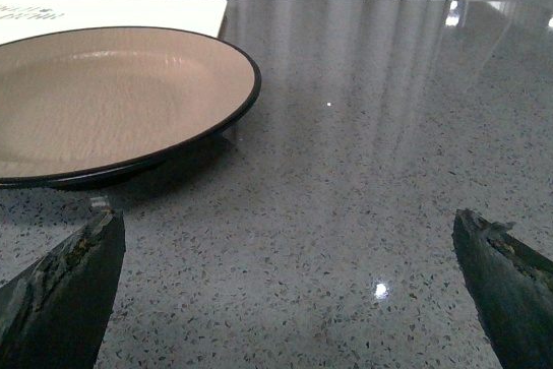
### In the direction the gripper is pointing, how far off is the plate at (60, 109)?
~7.2 inches

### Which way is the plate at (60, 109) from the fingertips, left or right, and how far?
Left by 5.7 inches

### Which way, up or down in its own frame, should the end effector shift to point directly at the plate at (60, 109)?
Down

